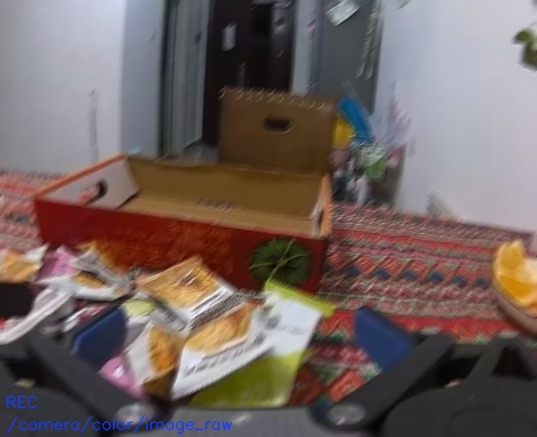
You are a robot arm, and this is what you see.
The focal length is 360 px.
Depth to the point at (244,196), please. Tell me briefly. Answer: Close to 21.4 inches.
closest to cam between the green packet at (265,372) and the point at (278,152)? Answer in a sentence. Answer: The green packet at (265,372) is the nearer one.
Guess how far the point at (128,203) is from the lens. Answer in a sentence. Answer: It's roughly 21.2 inches from the lens.
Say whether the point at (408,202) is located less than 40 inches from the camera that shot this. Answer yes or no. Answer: No.
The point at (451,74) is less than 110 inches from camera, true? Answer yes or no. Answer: Yes.
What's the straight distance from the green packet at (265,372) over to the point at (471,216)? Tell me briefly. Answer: Approximately 44.1 inches.
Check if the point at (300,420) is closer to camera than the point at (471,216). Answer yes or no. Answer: Yes.
